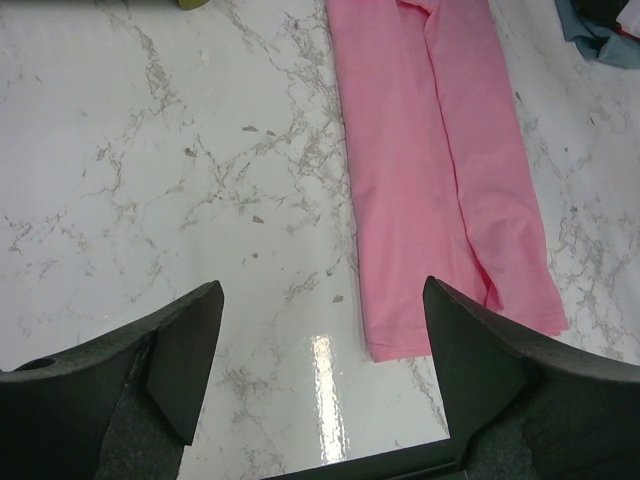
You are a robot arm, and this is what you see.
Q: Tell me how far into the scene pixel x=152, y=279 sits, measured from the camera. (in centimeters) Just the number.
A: 32.2
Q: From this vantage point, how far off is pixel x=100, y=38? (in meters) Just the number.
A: 0.355
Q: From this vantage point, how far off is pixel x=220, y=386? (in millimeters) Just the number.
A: 319
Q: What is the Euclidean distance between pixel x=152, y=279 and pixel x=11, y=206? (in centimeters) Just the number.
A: 12.0
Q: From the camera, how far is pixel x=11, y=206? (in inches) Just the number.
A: 11.9
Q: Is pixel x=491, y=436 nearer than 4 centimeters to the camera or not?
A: No.
